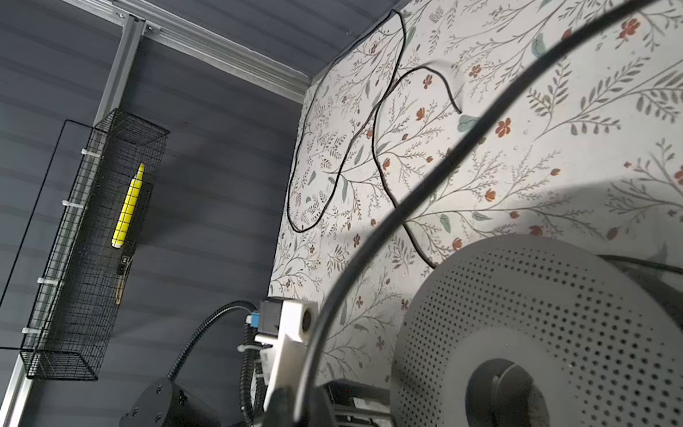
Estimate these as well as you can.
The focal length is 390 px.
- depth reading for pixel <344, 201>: 0.591 m
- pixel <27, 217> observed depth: 0.597 m
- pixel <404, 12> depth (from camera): 0.564 m
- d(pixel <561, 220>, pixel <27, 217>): 0.750 m
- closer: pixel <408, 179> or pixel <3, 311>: pixel <408, 179>
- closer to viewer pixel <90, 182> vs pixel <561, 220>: pixel <561, 220>
